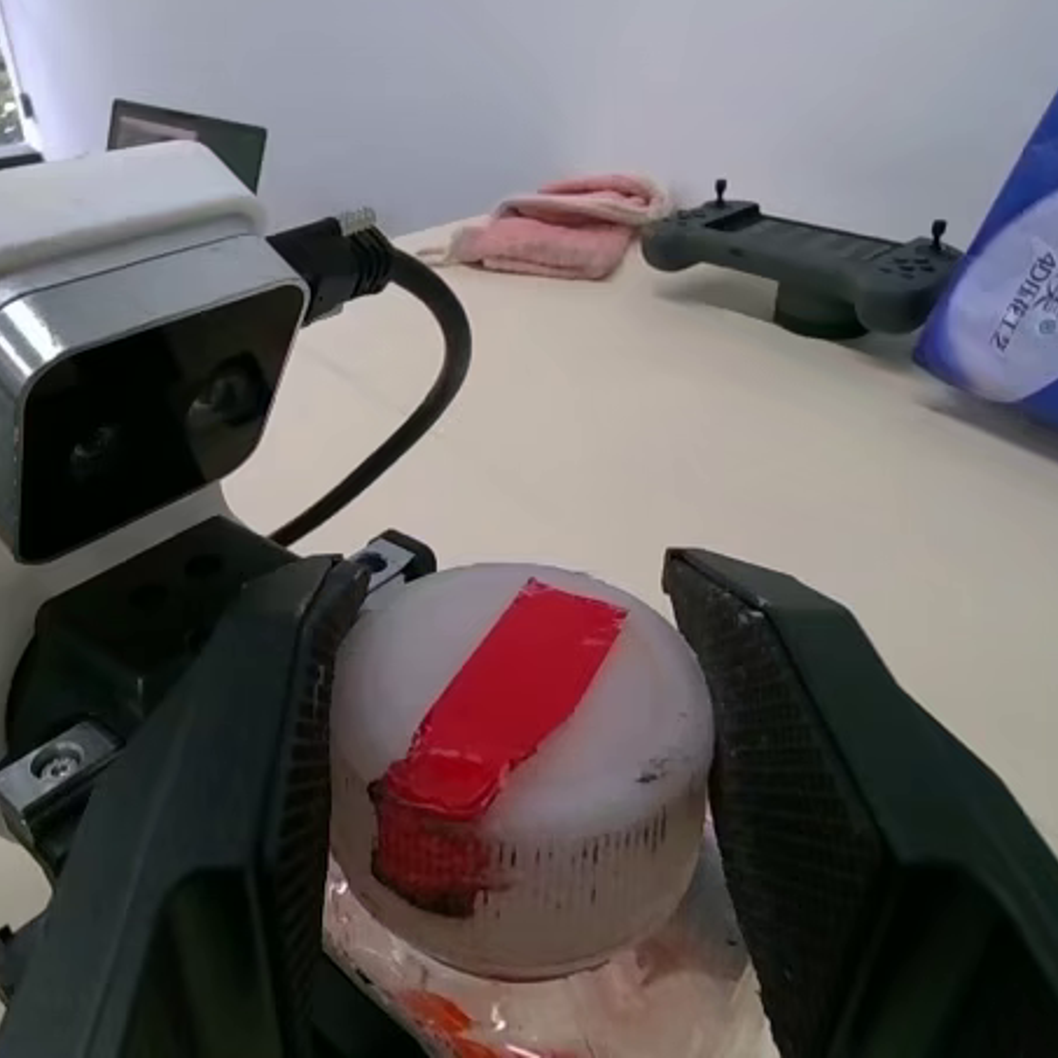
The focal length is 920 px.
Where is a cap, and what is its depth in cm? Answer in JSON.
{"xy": [517, 755], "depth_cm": 7.6}
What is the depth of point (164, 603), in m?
0.150
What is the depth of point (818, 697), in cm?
6.7
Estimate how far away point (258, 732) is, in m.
0.065
